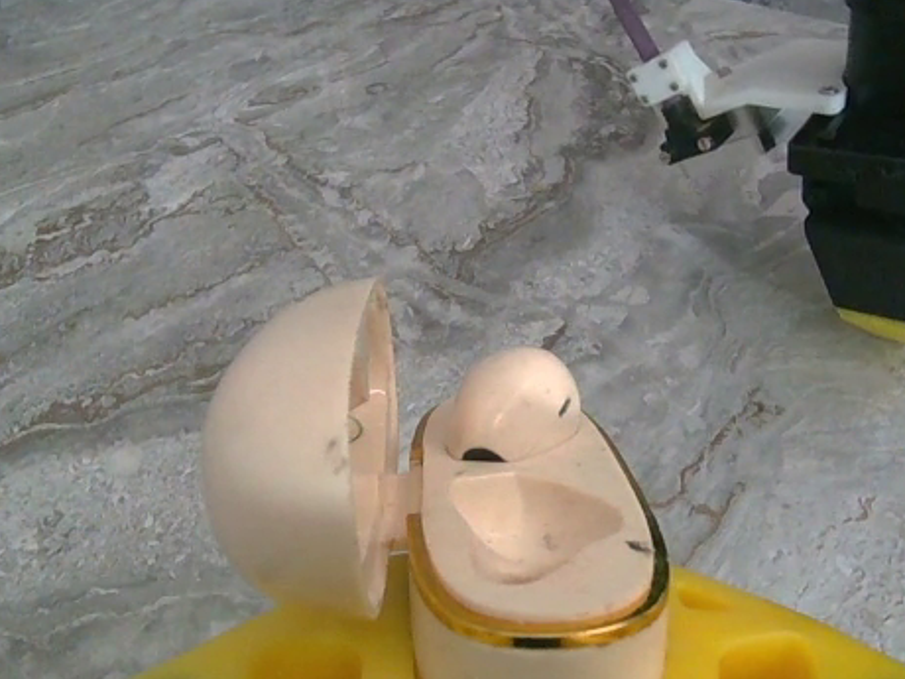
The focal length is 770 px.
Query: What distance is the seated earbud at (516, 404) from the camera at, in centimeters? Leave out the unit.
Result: 7.4
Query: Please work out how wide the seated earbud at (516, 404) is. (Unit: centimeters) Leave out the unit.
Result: 1.3
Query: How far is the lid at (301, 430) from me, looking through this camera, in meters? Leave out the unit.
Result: 0.060
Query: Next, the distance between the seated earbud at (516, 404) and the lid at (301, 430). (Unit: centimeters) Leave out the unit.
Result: 2.2
